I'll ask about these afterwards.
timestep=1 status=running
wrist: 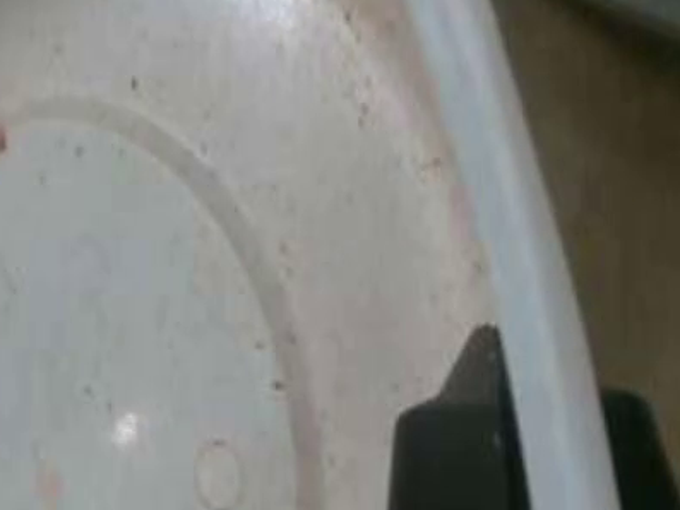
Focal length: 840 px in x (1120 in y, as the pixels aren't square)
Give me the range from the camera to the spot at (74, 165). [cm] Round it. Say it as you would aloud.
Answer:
Twenty centimetres.
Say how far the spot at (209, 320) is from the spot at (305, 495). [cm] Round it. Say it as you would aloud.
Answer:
Four centimetres.
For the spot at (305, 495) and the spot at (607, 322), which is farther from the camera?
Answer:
The spot at (607, 322).
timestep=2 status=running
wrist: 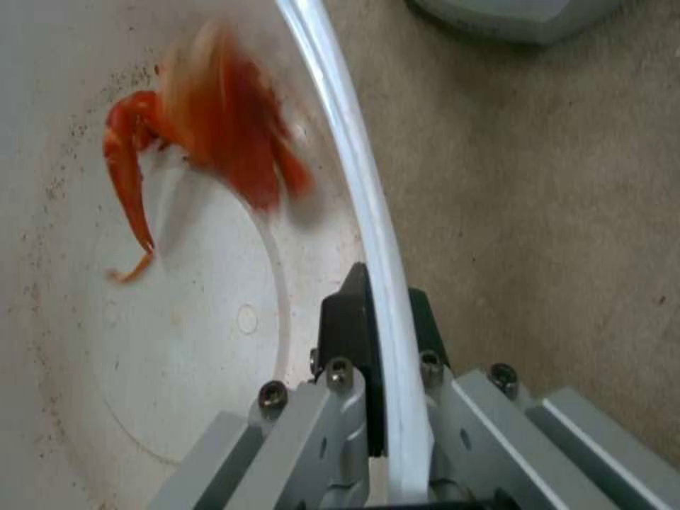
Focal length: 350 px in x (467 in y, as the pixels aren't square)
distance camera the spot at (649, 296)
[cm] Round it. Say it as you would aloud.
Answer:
Fifty-nine centimetres.
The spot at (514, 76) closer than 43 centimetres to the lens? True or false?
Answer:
False.
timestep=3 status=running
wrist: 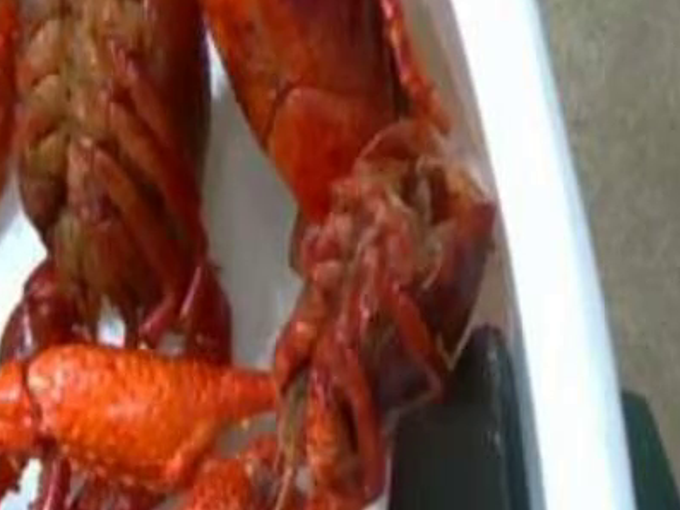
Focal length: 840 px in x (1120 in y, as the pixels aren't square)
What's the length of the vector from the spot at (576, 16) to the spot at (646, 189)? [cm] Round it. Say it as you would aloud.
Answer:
Thirteen centimetres.
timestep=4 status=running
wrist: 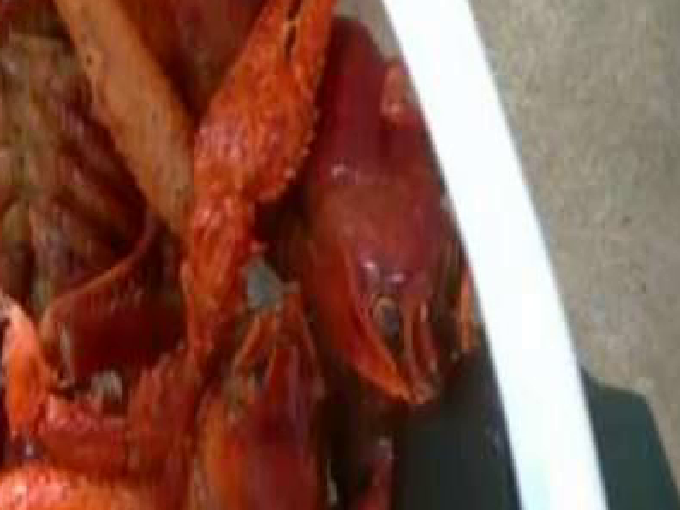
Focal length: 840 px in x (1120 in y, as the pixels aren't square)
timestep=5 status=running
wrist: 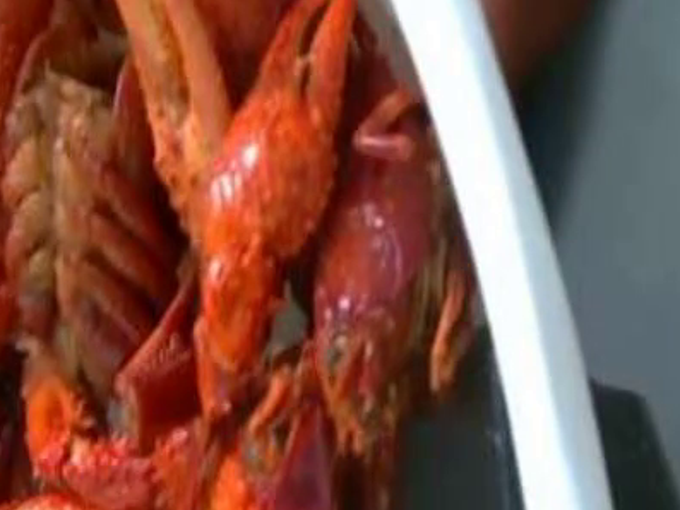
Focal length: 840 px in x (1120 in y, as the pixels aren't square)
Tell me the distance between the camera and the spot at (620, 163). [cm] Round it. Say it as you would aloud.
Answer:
Thirty-two centimetres.
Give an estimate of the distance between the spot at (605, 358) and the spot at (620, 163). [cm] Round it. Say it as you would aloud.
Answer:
Six centimetres.
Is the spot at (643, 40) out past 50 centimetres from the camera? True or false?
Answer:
False.
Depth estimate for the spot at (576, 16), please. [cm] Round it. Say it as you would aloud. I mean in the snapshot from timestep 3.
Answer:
Seventy-four centimetres.
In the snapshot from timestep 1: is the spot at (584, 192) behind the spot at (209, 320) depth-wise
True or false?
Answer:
True.
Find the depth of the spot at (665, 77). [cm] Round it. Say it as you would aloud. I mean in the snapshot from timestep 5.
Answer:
Thirty centimetres.
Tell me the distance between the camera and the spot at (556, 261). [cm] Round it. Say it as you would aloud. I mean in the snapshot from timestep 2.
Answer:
Sixty-four centimetres.
